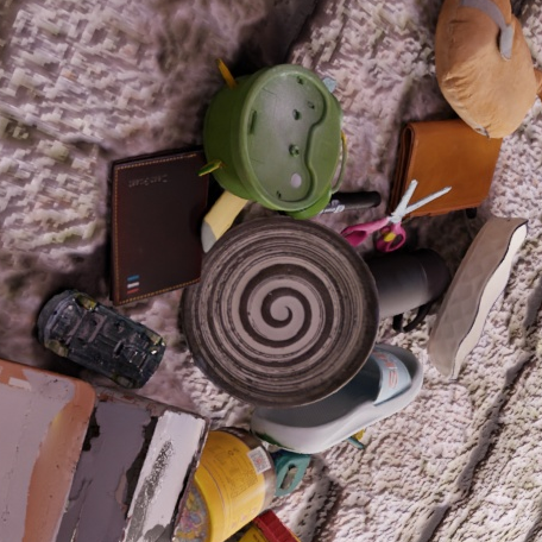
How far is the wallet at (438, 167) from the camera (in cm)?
114.9
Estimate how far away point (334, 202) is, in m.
1.037
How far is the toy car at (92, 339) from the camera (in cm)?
89.3
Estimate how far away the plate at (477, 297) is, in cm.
125.9
